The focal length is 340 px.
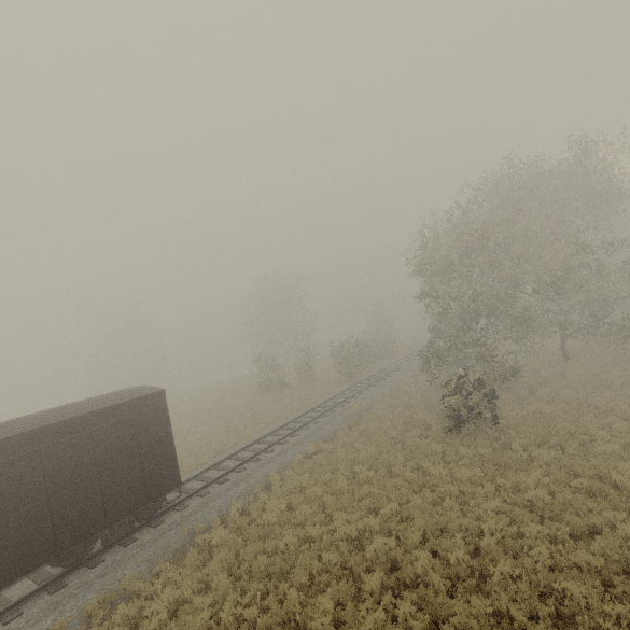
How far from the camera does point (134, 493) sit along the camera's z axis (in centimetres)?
1200

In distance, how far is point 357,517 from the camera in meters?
11.6

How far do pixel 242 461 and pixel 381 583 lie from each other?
382 inches

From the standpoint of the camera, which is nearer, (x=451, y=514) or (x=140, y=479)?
(x=451, y=514)

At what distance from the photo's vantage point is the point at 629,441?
12365 mm

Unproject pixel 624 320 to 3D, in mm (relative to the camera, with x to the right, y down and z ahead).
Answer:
(19136, 349, 20950)

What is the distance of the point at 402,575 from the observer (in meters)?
8.39

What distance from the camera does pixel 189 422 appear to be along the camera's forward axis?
30252 mm

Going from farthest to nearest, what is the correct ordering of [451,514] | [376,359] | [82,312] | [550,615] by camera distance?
[82,312] > [376,359] > [451,514] > [550,615]

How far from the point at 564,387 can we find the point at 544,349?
9712mm

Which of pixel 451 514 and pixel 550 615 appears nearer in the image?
pixel 550 615

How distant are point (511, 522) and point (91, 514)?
1267 cm

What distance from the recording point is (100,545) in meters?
12.4

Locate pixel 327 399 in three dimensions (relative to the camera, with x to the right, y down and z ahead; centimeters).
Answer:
(99, 633, 2606)

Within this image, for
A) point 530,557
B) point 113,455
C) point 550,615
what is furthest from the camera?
point 113,455

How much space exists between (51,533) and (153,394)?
4.61 metres

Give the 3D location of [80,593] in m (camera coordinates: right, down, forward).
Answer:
(-6.77, 8.06, 10.31)

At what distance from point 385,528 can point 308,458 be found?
7182 millimetres

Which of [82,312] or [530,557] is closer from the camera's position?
[530,557]

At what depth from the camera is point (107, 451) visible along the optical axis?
11.5 meters

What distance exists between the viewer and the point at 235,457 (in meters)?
18.3

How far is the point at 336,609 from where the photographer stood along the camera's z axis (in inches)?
311
